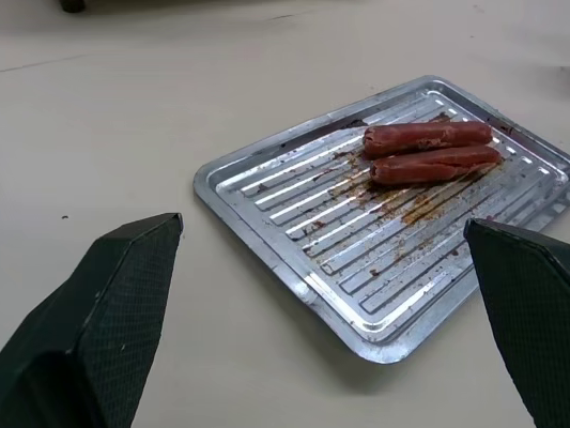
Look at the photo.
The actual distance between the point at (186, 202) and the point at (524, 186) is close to 0.22 meters.
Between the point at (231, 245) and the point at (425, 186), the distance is 0.13 meters.
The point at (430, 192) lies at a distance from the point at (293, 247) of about 0.10 meters.
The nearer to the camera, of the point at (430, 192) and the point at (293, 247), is the point at (293, 247).
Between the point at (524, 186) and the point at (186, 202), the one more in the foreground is the point at (186, 202).
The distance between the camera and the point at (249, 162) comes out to 0.25 meters.
